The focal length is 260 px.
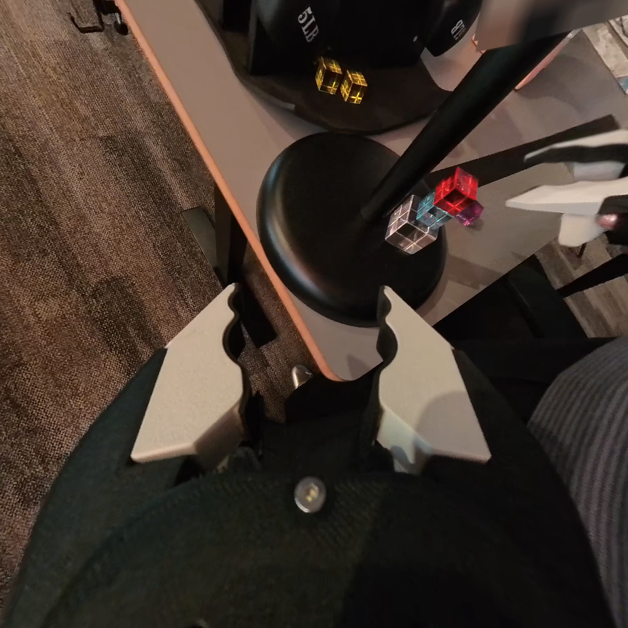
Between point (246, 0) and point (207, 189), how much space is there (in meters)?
0.782

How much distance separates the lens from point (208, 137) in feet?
0.961

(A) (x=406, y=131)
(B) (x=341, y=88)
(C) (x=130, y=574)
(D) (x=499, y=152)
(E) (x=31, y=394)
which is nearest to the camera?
(C) (x=130, y=574)

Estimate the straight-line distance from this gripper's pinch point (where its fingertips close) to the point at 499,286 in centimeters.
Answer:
38.7

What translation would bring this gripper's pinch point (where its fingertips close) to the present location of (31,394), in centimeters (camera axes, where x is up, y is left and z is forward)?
(-23.3, 76.2, 55.8)

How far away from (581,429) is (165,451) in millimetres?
223

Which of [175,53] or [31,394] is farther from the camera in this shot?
[31,394]

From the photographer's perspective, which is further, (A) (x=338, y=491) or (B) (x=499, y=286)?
(B) (x=499, y=286)

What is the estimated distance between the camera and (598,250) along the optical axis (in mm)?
1892

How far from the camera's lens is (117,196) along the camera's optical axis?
90.4 cm

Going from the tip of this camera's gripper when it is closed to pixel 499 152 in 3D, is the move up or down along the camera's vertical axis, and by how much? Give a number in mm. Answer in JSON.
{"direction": "up", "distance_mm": 282}

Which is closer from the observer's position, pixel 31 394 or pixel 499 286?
pixel 499 286

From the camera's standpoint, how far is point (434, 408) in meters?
0.071

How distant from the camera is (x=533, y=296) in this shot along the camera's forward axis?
15.66 inches

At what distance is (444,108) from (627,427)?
22.4cm

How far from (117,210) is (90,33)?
0.765 meters

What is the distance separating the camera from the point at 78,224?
33.32 inches

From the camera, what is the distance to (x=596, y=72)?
763 millimetres

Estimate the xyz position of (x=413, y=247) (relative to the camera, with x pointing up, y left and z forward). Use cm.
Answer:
(7.4, -11.1, 29.4)

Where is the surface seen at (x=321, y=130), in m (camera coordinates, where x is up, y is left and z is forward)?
(0.245, -0.010, 0.351)

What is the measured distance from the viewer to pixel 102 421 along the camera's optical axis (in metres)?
0.067

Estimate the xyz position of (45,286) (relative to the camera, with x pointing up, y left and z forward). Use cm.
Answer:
(8.2, 79.2, 77.8)

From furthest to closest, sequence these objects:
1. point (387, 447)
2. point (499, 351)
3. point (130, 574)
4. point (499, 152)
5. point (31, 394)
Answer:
point (31, 394)
point (499, 152)
point (499, 351)
point (387, 447)
point (130, 574)

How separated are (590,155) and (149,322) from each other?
100.1 centimetres

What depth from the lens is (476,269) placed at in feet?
1.273

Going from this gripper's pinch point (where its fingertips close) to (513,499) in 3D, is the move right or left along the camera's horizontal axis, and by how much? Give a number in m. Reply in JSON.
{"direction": "right", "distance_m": 0.040}

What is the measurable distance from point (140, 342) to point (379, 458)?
2.797 feet
